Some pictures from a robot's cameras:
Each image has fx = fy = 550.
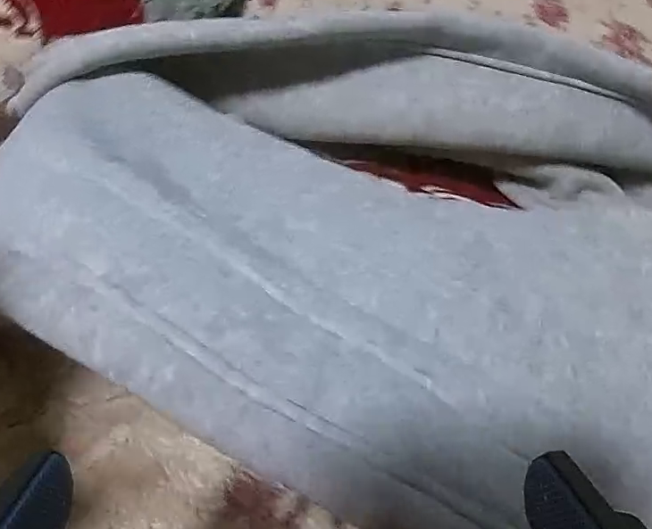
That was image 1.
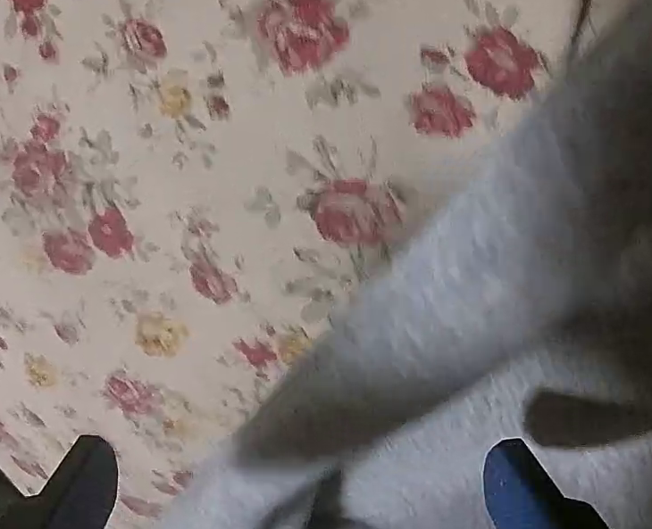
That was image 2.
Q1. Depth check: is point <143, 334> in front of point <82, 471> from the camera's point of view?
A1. no

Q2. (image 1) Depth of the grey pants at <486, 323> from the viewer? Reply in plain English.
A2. Approximately 226 millimeters.

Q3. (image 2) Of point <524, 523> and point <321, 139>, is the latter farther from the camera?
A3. yes

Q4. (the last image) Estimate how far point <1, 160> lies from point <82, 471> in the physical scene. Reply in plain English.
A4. Around 165 millimeters, point to point.

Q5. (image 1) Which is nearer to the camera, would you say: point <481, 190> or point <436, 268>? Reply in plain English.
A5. Point <436, 268>, by the look of it.

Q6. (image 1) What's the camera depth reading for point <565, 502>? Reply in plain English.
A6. About 90 millimeters.

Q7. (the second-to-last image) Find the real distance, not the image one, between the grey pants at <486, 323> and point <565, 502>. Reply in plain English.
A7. approx 139 millimeters

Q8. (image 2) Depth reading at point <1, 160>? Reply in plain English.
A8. Roughly 202 millimeters from the viewpoint.

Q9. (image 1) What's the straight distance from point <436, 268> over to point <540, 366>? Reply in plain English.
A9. Roughly 69 millimeters.

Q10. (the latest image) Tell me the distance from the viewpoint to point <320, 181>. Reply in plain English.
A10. It's roughly 174 millimeters from the lens.

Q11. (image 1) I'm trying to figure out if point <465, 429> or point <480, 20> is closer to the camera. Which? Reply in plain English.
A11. Point <465, 429> is nearer.

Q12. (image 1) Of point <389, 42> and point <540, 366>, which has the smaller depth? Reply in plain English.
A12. Point <540, 366>, by the look of it.

